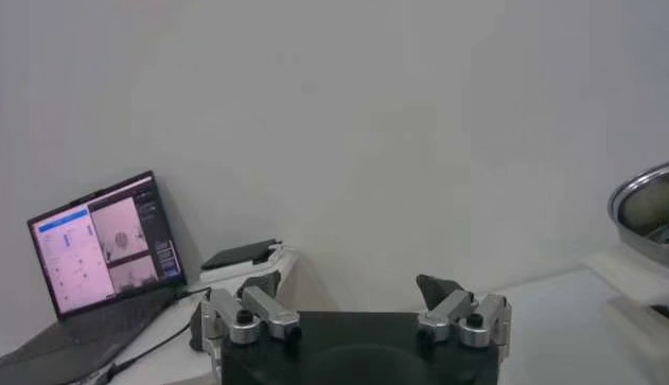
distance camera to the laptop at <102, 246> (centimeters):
76
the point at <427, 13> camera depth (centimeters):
58
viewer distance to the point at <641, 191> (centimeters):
40
